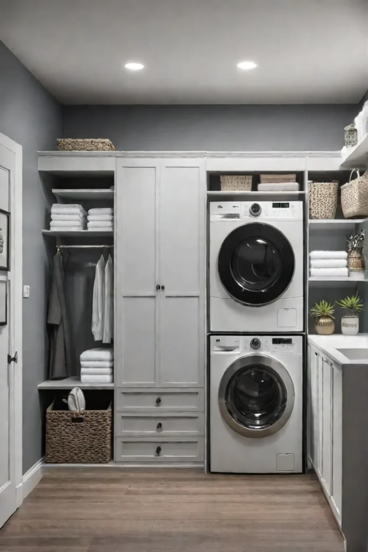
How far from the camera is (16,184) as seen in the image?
3.16 metres

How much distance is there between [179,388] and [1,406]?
1281mm

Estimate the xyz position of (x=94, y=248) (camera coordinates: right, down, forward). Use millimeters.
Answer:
(-720, -223, 4176)

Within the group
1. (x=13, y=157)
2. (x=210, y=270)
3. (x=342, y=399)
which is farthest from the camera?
(x=210, y=270)

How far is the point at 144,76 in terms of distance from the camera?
363 centimetres

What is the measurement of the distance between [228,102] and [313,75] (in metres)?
0.80

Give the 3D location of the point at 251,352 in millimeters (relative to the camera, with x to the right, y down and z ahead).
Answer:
(477, 539, 3645)

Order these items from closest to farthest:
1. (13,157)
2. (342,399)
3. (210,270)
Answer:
1. (342,399)
2. (13,157)
3. (210,270)

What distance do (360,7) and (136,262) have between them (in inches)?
82.7

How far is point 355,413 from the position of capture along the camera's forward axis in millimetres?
2537

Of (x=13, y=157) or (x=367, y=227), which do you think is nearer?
(x=13, y=157)

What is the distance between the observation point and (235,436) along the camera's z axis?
362 cm

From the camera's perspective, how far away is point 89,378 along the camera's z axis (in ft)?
12.4

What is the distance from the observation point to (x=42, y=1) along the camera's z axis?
2643mm

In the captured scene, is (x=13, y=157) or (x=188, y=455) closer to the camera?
(x=13, y=157)

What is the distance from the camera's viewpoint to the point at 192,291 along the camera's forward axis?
374 cm

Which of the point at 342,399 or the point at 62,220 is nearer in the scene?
the point at 342,399

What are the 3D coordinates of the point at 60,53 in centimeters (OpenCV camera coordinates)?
(-77, -139, 326)

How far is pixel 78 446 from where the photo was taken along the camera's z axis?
3.72 metres

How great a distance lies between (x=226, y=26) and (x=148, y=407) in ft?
8.35

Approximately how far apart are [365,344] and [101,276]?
1.96 meters

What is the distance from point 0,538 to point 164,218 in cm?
223

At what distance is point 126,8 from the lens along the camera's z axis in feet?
8.86
